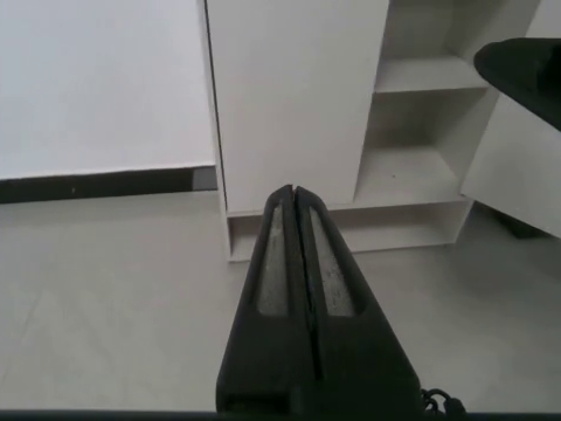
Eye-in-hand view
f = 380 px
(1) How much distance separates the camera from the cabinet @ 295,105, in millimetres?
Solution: approx. 537 mm
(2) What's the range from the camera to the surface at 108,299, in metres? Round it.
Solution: approx. 0.66 m
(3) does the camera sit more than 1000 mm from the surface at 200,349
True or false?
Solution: false
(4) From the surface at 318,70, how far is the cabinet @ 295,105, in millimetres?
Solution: approx. 56 mm
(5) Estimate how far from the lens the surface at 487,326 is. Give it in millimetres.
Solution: approx. 654 mm
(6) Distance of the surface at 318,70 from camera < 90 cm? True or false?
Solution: true
